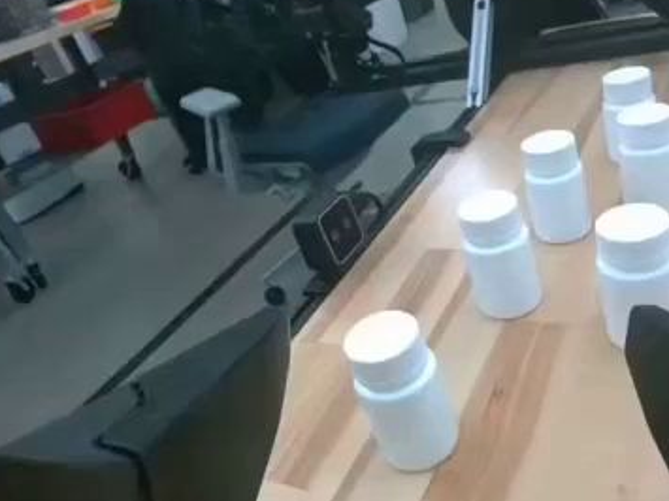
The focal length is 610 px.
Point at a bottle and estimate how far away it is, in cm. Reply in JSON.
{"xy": [392, 362], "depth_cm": 26.3}
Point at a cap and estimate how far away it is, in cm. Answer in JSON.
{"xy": [636, 242], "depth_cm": 28.3}
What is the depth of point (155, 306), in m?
2.424
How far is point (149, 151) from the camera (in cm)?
454.1
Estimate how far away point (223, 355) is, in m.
0.083
